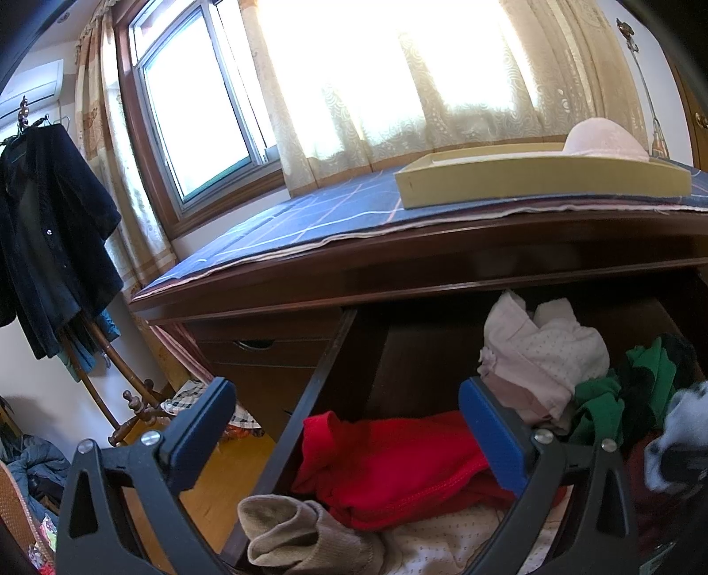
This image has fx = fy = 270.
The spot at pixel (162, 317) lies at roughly 348 millimetres from the camera.
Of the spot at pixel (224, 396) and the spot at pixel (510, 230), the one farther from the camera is the spot at pixel (510, 230).
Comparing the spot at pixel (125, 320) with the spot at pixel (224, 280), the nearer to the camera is the spot at pixel (224, 280).
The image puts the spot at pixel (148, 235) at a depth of 986 millimetres.
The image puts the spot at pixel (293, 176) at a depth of 748 millimetres.
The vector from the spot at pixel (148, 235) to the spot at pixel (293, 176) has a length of 800 millimetres.
